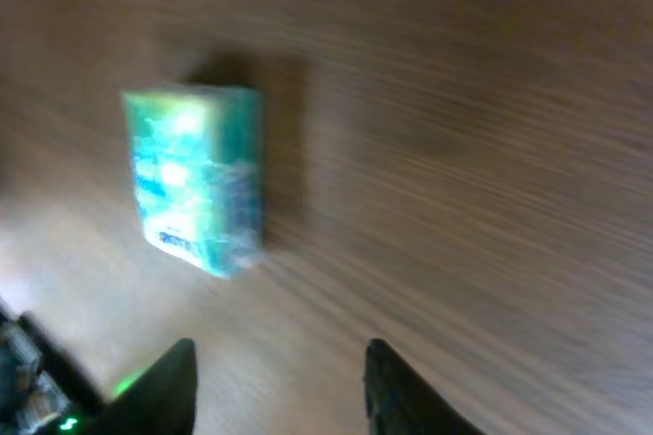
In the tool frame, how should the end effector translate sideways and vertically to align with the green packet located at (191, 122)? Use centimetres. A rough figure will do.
3 to the left / 4 up
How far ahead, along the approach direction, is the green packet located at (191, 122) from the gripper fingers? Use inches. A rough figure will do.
3
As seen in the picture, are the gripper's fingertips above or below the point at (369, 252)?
below
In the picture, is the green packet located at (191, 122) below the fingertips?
no
